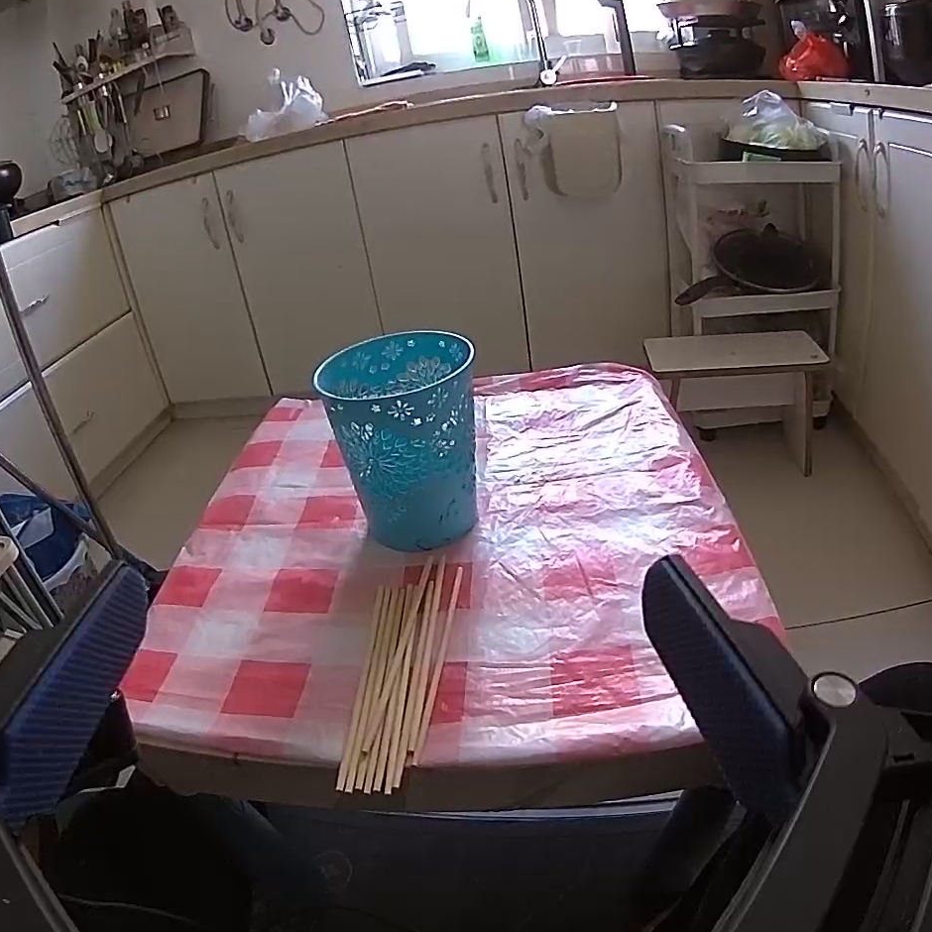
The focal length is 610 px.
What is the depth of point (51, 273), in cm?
137.0
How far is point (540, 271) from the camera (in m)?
1.425
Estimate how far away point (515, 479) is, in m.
0.585
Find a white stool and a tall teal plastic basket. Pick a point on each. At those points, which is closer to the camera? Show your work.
White stool: pixel (718, 353), depth ≈ 108.5 cm
Tall teal plastic basket: pixel (399, 398), depth ≈ 44.3 cm
Compare the depths: 44.3 < 108.5
Closer: tall teal plastic basket
